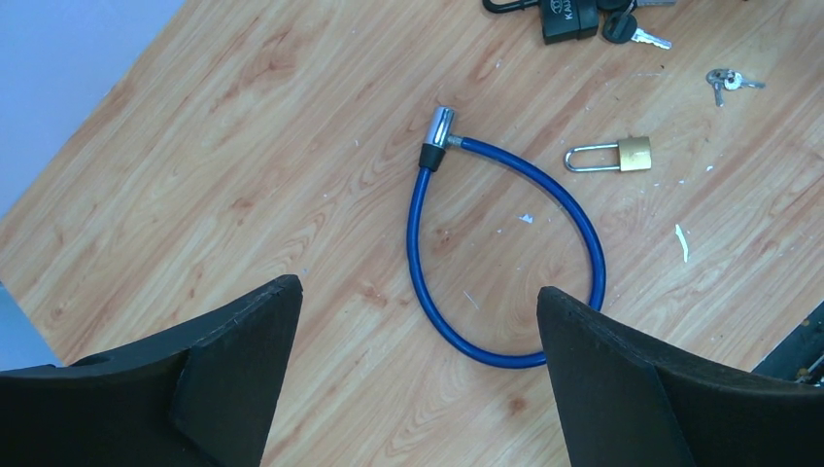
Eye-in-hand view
Is the pixel column number of the black padlock at [570, 21] higher than that of the image's centre column?
Yes
Would a gripper starting at the right edge of the image have more or less risk of hitting the small brass padlock at [634, 146] than one at the left edge?
More
